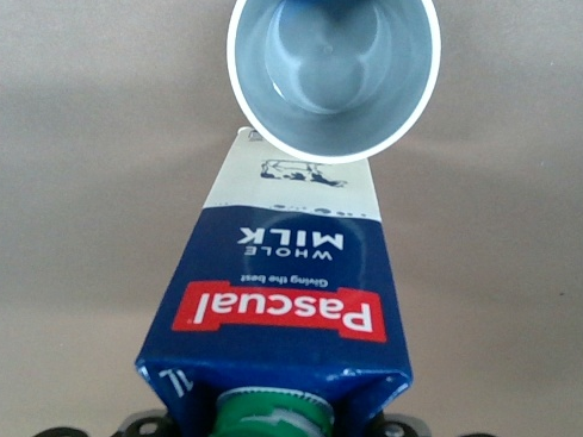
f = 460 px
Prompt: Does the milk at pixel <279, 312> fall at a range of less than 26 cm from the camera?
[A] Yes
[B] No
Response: [A]

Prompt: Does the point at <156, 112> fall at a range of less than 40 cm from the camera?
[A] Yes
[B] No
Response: [A]

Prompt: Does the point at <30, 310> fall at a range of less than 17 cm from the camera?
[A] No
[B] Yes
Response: [A]

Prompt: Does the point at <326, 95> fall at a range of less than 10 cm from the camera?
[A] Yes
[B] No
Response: [B]

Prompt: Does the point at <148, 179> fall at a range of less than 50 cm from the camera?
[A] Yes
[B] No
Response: [A]

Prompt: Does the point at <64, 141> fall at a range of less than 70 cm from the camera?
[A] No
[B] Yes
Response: [B]

